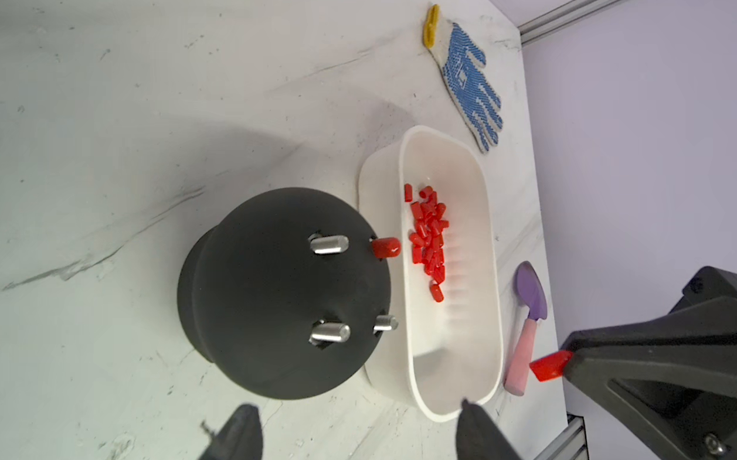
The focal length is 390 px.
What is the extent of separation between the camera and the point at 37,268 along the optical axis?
20.8 centimetres

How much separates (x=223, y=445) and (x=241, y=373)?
5.26 inches

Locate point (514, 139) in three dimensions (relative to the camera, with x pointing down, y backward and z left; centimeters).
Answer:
(-15.5, -70.2, -26.1)

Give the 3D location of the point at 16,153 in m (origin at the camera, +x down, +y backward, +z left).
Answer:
(-0.039, -0.205, 0.186)

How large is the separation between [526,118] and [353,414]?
2.051 feet

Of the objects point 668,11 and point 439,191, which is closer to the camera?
point 439,191

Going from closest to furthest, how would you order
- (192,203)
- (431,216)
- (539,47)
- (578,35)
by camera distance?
(192,203), (431,216), (578,35), (539,47)

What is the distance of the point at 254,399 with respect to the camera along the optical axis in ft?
0.947

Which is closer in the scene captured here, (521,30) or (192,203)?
(192,203)

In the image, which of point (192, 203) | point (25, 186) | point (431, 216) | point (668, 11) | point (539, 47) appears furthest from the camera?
point (539, 47)

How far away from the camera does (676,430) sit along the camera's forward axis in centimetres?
17.8

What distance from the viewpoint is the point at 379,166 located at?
0.363 m

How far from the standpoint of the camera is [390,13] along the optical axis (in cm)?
46.6

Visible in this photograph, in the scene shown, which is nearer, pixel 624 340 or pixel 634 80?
pixel 624 340

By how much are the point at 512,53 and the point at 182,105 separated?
2.181 ft

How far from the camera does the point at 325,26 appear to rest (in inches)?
15.03

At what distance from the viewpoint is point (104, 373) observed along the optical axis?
0.226 m

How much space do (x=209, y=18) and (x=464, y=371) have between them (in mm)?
394

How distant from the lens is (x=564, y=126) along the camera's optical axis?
786 mm

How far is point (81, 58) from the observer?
230 mm

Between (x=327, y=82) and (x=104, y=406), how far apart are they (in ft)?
0.961

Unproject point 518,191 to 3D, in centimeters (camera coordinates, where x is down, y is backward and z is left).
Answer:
(-6.4, -68.4, -26.0)

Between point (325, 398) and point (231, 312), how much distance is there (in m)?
0.168
